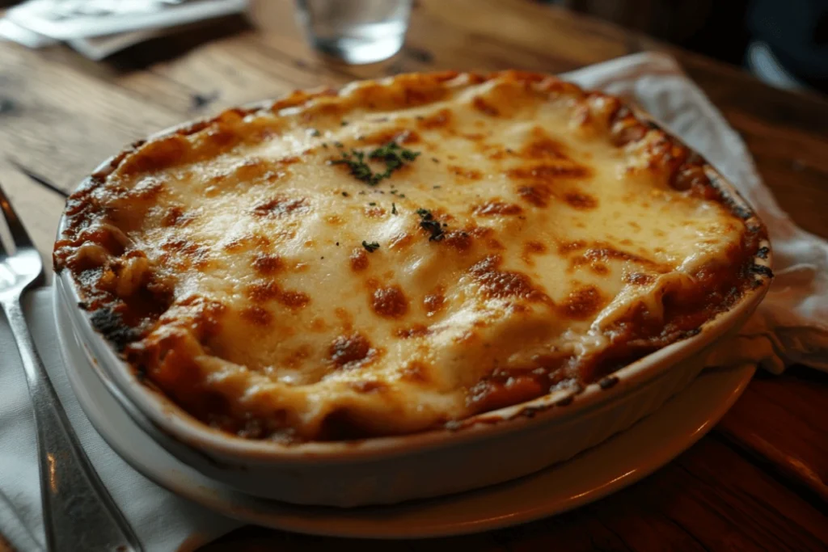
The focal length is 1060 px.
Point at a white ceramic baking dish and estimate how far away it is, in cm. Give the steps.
Location: (433, 448)
Edge pixels: (165, 448), (746, 318)
Span in the image = √((746 − 165)² + (448 − 318)²) = 595 px
True span ≈ 19.3 cm
Distance = focal length × true span / span in the image = 1060 × 19.3 / 595 = 34.4 cm
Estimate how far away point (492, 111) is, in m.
0.510
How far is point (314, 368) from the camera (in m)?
0.368
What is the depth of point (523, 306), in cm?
38.3
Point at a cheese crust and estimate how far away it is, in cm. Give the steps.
Location: (402, 254)
Edge pixels: (59, 270), (759, 225)
Span in the image = √((759 − 59)² + (270 − 225)²) = 701 px
True span ≈ 27.2 cm
Distance = focal length × true span / span in the image = 1060 × 27.2 / 701 = 41.1 cm
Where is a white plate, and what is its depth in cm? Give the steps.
Location: (426, 512)
Edge pixels: (124, 457), (720, 418)
Span in the image = √((720 − 124)² + (457 − 418)²) = 597 px
True span ≈ 20.6 cm
Distance = focal length × true span / span in the image = 1060 × 20.6 / 597 = 36.6 cm
